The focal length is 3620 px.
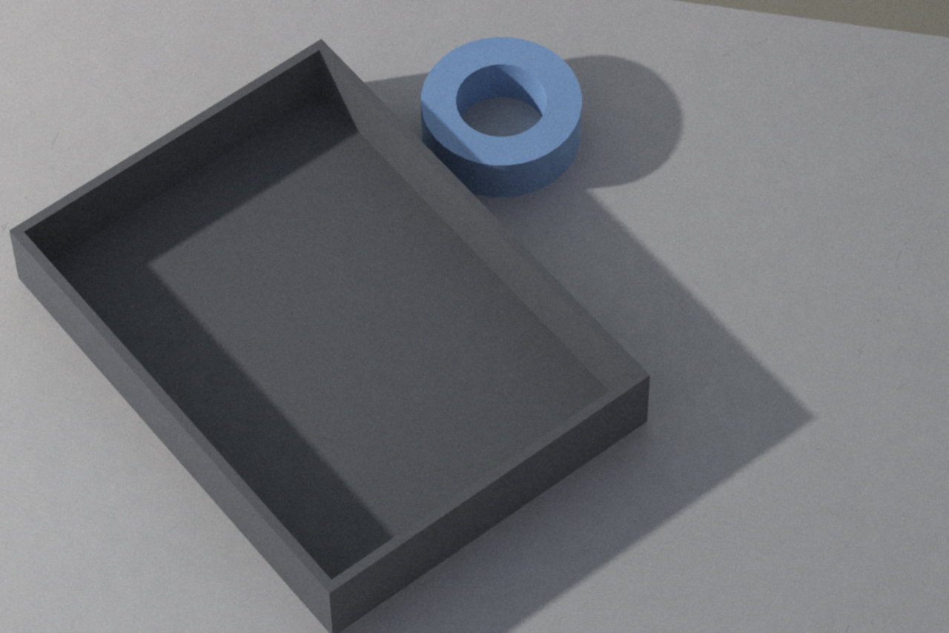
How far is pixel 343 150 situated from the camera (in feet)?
4.201

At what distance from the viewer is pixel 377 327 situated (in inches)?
48.76

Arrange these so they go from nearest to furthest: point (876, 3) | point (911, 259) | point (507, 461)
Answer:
point (507, 461), point (911, 259), point (876, 3)

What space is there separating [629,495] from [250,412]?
0.430 ft

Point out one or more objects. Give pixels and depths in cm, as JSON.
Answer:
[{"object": "tray", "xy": [330, 333], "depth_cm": 123.7}]

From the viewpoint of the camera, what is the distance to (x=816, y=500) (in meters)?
1.202

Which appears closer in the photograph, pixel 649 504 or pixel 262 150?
pixel 649 504

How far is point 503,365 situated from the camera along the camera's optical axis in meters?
1.230

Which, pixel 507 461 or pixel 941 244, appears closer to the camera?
pixel 507 461

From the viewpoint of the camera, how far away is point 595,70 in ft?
4.277

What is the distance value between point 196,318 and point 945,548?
26.6 cm

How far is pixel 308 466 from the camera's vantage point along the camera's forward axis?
1.208 metres

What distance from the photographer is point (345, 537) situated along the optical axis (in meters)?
1.192

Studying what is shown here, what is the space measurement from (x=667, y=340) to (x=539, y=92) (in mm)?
107

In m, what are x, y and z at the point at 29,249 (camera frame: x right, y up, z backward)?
(-0.151, 0.023, -1.226)

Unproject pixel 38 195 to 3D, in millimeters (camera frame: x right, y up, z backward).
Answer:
(-153, 43, -1274)

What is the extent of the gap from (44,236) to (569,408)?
190mm

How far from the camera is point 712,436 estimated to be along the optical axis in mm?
1217
